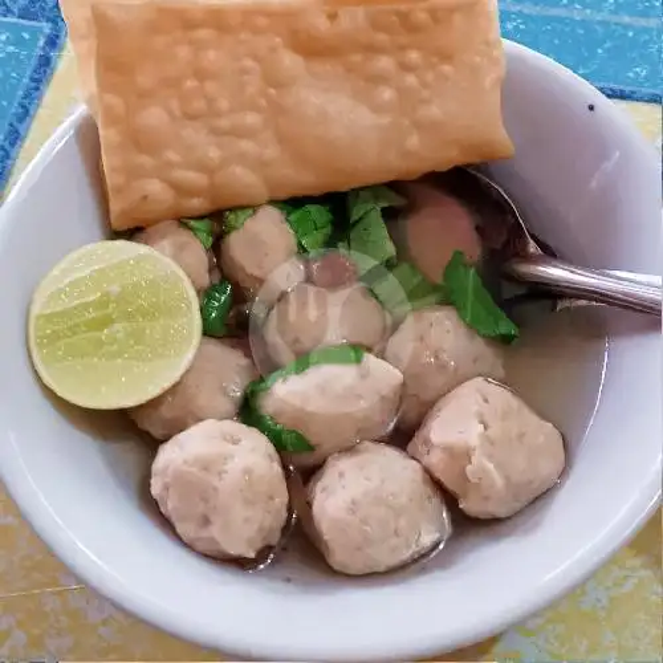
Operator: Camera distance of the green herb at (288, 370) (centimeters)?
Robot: around 33.6 cm
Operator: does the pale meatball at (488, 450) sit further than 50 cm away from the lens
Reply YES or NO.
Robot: NO
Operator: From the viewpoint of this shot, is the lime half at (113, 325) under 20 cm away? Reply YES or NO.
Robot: NO
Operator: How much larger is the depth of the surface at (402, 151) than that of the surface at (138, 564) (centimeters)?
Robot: around 5.2 cm
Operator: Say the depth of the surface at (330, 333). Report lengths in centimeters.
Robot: around 34.9 cm
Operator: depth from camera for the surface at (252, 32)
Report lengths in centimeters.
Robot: around 33.0 cm
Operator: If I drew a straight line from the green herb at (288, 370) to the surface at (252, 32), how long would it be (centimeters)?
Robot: around 8.3 cm
